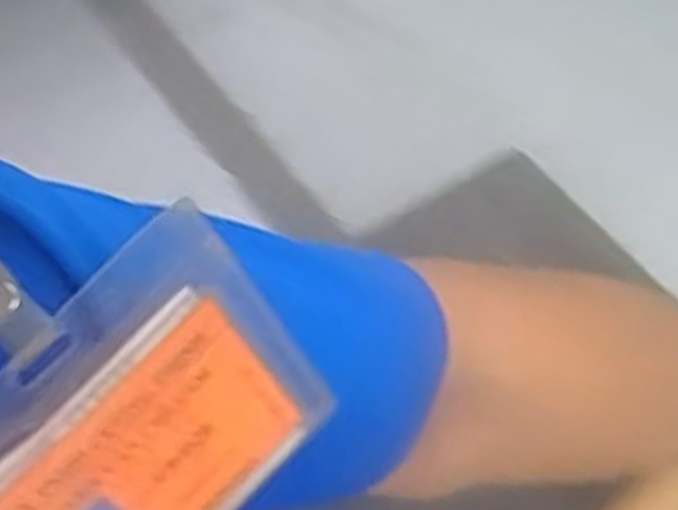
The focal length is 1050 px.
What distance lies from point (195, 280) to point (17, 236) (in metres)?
0.045

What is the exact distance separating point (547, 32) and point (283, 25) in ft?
1.592

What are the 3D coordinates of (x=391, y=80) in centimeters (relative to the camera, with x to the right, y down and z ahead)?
(9.1, -30.7, 187.5)

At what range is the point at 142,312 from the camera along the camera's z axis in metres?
0.253

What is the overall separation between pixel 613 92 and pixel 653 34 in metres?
0.126

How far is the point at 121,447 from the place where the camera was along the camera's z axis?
0.850 feet

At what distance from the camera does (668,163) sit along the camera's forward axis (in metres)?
1.976

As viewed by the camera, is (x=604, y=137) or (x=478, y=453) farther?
(x=604, y=137)

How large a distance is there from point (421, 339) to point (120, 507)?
121 millimetres

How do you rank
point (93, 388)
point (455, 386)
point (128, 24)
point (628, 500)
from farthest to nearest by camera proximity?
point (128, 24)
point (628, 500)
point (455, 386)
point (93, 388)

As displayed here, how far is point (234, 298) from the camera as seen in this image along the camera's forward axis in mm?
267

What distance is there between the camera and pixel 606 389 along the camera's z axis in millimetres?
388

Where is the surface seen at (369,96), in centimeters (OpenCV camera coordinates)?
(5.3, -27.8, 187.5)

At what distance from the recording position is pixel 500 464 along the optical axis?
38.9 centimetres

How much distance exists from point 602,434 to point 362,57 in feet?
5.047

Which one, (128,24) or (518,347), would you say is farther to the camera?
(128,24)

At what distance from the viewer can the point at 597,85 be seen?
199.0 cm

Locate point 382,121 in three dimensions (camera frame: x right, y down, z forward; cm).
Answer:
(7.5, -23.4, 187.7)

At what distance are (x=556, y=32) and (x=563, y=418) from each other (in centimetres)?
168.6

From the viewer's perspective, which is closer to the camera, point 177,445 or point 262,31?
point 177,445

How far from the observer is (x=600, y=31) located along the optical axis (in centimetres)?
198.1

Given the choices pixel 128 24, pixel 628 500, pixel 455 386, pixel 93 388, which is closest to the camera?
pixel 93 388

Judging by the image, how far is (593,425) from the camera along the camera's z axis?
39.2 cm
